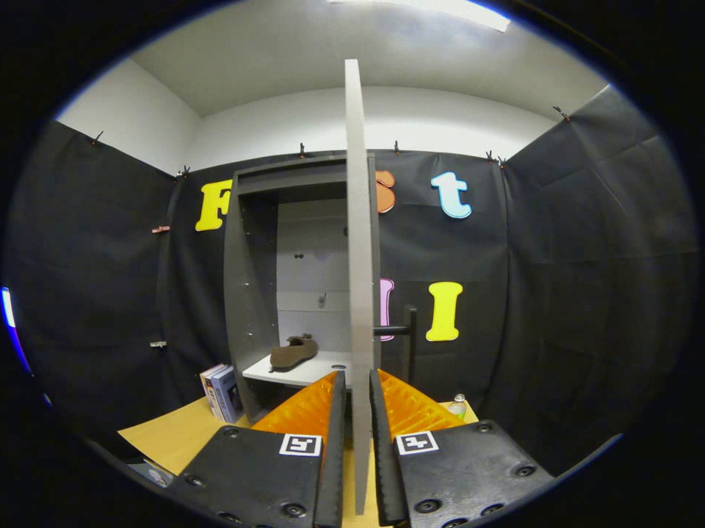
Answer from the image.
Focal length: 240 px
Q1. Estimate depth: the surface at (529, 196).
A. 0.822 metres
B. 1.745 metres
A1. A

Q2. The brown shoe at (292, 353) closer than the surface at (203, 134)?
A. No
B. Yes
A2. B

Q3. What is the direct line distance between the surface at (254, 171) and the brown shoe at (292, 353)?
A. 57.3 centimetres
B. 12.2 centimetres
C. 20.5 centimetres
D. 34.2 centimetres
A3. A

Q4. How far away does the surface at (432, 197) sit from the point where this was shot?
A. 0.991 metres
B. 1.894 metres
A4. A

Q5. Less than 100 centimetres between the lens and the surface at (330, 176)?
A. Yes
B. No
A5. A

